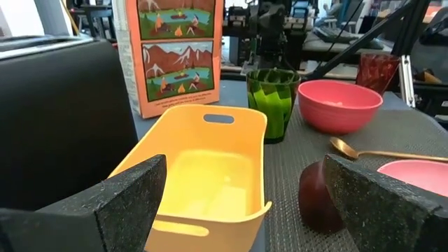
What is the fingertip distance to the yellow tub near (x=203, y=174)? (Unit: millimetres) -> My estimate: 232 millimetres.
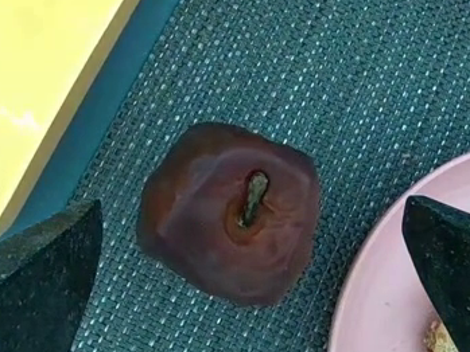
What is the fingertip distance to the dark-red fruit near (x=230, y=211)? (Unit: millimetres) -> My estimate: 24 millimetres.
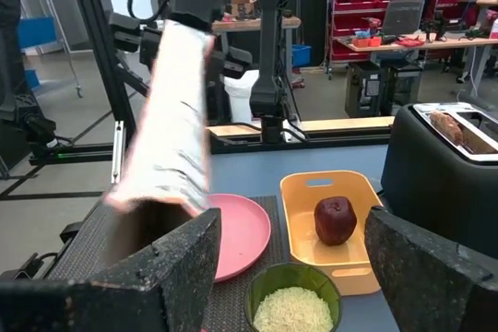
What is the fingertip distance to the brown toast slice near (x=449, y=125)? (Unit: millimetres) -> My estimate: 377 millimetres.
